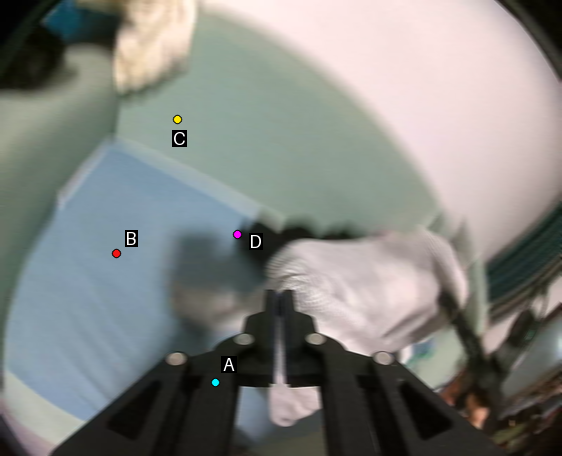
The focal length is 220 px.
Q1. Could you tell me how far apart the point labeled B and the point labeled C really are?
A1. 32.8 cm.

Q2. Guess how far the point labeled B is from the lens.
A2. 30.8 cm.

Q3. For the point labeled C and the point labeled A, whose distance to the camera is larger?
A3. The point labeled C.

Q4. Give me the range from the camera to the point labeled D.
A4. 51.7 cm.

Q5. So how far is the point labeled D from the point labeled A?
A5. 47.3 cm.

